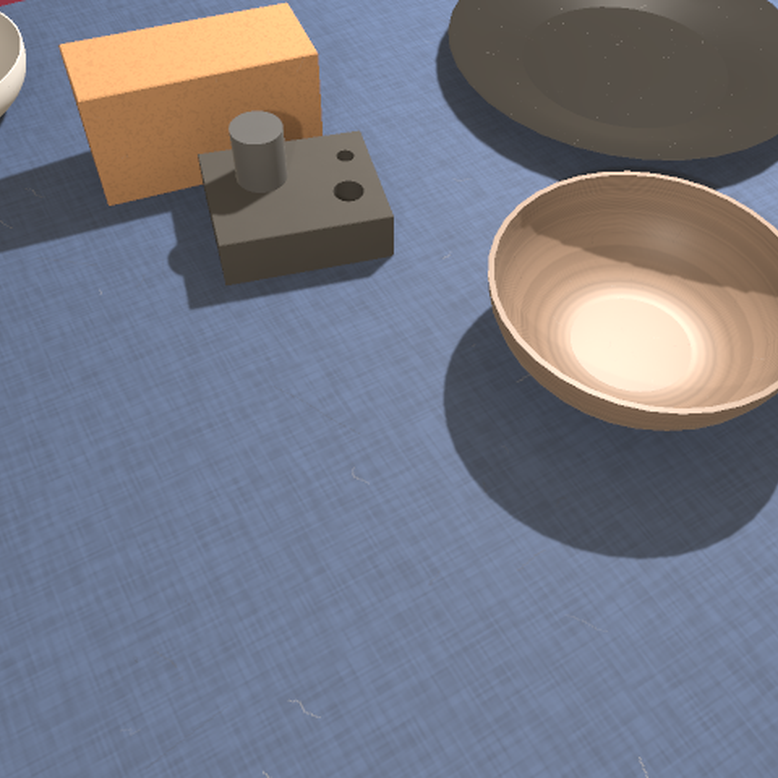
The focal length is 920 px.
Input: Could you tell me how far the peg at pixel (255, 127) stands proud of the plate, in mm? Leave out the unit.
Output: 34
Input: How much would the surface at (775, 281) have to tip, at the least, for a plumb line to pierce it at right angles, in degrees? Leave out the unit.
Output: 67
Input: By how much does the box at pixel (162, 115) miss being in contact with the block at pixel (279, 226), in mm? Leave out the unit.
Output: 9
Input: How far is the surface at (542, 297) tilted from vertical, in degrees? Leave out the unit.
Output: 56
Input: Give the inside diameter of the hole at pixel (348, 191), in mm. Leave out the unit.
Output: 18
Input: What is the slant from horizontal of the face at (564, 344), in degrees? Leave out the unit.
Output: 7
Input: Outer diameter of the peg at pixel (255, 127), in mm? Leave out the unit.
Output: 29
